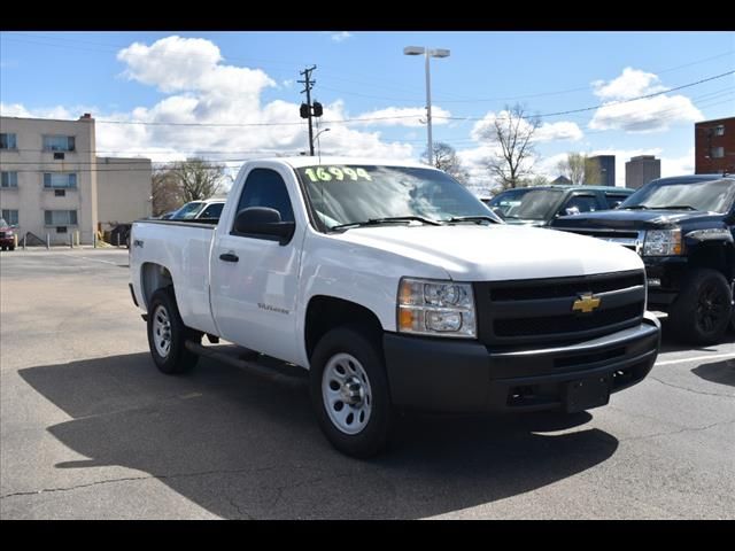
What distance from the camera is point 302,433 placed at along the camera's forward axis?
5102 millimetres

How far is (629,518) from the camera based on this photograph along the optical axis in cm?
355

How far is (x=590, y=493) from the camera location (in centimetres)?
388

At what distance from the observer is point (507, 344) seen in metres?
3.99

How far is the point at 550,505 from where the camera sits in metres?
3.71

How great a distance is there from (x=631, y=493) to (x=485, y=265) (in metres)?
1.46

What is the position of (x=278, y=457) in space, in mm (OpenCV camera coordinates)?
(-572, 1170, 4594)

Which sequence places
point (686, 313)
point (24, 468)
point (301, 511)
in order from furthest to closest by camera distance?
point (686, 313) > point (24, 468) > point (301, 511)

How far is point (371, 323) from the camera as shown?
4.50 metres

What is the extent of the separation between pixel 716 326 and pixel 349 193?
510cm

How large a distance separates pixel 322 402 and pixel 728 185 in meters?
6.96

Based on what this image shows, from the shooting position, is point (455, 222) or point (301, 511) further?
point (455, 222)

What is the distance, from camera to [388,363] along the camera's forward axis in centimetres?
407

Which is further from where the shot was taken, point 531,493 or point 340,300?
point 340,300

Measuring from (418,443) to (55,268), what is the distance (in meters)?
22.4

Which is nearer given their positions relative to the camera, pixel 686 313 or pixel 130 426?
pixel 130 426

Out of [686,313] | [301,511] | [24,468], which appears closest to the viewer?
[301,511]

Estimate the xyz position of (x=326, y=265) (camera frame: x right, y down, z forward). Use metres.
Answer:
(-0.27, -0.06, 4.65)

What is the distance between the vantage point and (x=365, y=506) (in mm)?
3764

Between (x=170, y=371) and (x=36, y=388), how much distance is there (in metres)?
1.23

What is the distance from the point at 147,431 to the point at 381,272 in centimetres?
234

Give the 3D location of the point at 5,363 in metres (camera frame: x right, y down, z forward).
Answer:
(-4.01, 0.97, 7.91)

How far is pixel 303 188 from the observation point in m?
5.30
